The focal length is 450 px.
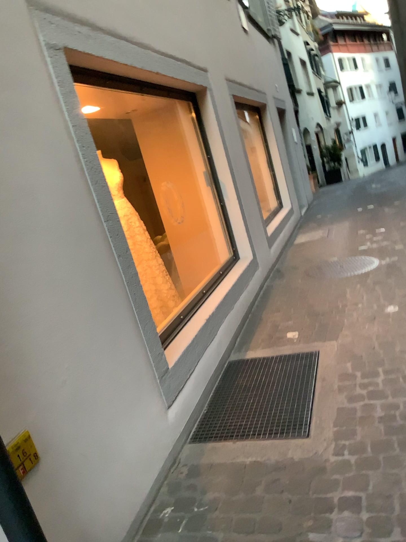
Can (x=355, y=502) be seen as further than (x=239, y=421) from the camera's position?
No

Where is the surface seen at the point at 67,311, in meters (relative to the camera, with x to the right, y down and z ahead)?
(-0.52, 0.18, 1.75)

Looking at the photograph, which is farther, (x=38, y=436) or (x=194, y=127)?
(x=194, y=127)

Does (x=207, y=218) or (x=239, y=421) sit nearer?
(x=239, y=421)

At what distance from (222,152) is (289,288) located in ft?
4.86

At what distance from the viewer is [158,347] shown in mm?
2416

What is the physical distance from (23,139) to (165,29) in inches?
92.0

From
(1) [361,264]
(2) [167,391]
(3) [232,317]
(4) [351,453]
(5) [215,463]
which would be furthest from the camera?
(1) [361,264]

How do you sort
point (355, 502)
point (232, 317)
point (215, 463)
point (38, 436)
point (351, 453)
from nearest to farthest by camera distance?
point (38, 436) → point (355, 502) → point (351, 453) → point (215, 463) → point (232, 317)

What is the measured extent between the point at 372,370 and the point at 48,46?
90.6 inches

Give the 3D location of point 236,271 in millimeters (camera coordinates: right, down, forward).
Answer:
(312, 53, 4043)

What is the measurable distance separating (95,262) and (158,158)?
106 inches

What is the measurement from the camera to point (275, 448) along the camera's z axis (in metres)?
2.13

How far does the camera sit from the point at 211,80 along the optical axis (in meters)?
4.52

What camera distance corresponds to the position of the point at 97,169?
7.06ft

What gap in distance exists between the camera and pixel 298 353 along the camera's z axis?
2979 millimetres

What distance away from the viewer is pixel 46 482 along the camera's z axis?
57.7 inches

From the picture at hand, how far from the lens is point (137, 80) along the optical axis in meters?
3.19

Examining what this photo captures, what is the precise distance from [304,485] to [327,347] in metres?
1.20

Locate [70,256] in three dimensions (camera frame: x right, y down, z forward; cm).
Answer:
(-54, -4, 183)

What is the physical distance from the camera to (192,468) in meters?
2.17

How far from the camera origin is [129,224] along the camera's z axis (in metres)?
4.23

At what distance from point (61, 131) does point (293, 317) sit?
2309mm
